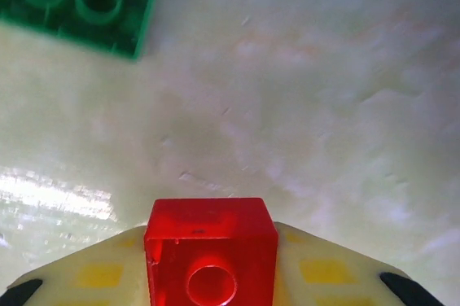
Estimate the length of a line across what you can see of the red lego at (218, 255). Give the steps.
True size ~ 3.0 cm
Edges: (146, 255), (276, 255)
Size in the image = 276 - 146 = 130 px
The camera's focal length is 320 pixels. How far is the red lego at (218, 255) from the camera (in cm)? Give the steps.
Depth = focal length * true size / size in the image = 320 * 3.0 / 130 = 7.4 cm
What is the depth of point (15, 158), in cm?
11.8
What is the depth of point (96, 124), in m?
0.120
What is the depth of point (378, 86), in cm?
13.3
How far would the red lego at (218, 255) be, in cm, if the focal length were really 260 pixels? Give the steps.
Depth = focal length * true size / size in the image = 260 * 3.0 / 130 = 6.0 cm
